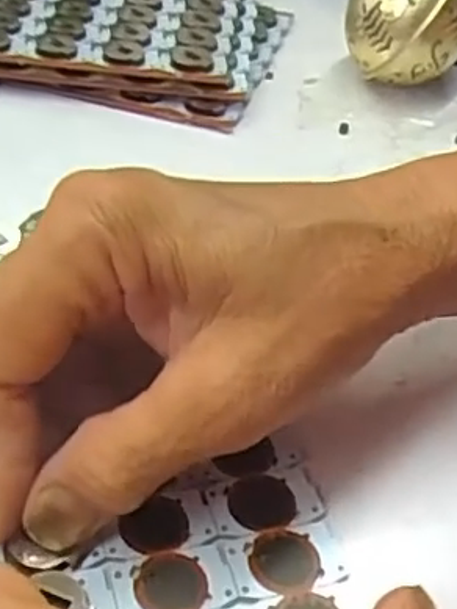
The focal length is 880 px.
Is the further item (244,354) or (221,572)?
(221,572)

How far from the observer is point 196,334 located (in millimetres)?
203

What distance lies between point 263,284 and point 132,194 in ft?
0.118

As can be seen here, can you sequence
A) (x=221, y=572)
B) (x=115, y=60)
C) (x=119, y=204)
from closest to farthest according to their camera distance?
(x=119, y=204) → (x=221, y=572) → (x=115, y=60)

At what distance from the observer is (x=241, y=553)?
0.227 metres

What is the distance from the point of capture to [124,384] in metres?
0.239

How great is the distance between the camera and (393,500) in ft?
0.810

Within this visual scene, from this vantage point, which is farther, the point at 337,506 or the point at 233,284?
the point at 337,506

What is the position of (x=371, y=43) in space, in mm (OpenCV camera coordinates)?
(62, -114, 391)

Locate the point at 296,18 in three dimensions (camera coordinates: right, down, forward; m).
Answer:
(0.035, -0.148, 0.460)

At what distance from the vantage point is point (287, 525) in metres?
0.235

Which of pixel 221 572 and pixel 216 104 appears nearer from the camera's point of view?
pixel 221 572

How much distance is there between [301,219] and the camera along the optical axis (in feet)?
0.677

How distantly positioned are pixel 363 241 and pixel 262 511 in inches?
3.09

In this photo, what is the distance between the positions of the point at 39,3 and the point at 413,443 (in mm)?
279

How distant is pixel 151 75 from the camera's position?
0.379 m

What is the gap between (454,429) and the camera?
26.8 centimetres

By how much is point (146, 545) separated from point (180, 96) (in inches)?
8.53

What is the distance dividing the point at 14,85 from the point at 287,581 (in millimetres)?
254

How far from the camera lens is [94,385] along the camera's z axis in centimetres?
23.8

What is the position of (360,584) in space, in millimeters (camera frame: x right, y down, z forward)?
(33, 71, 225)

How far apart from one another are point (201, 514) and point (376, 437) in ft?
0.198

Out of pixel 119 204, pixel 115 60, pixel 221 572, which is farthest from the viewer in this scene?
pixel 115 60
